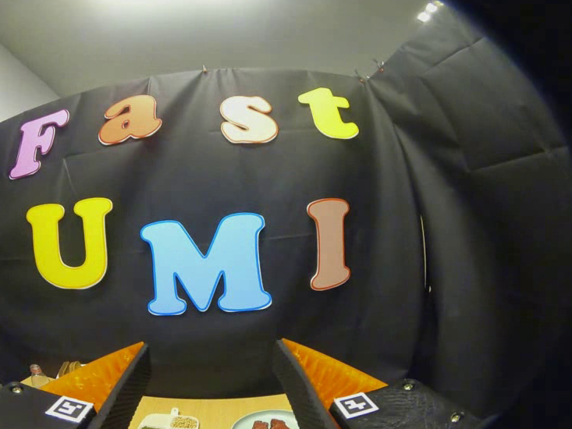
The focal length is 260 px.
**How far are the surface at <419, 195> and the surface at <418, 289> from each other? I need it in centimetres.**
~34.4 cm

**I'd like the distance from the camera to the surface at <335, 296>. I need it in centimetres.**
The depth is 70.2 cm.

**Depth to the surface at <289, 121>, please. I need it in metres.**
About 0.831 m.

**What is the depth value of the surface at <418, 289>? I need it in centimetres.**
Approximately 71.9 cm.

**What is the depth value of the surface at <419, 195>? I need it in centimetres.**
Its depth is about 77.9 cm.

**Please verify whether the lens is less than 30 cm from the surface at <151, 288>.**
No

